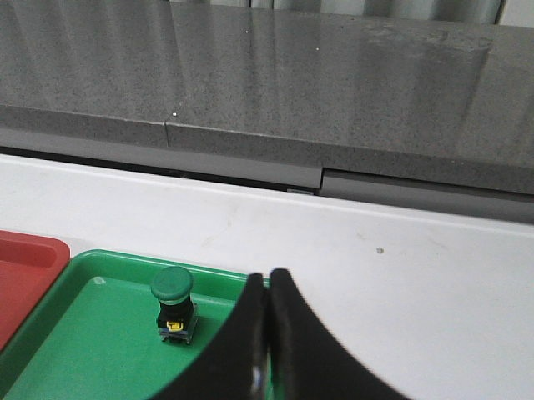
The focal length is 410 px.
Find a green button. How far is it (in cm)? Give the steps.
Position in the image: (171, 285)
Endpoints: (151, 284), (192, 284)
Span in the image = 192 - 151 = 41 px
Real span ≈ 3.7 cm
Distance from the camera = focal length * real span / span in the image = 410 * 3.7 / 41 = 37.0 cm
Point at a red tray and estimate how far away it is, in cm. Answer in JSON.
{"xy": [32, 260], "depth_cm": 48.7}
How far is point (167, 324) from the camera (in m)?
0.392
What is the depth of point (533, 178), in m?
0.506
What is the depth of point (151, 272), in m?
0.466
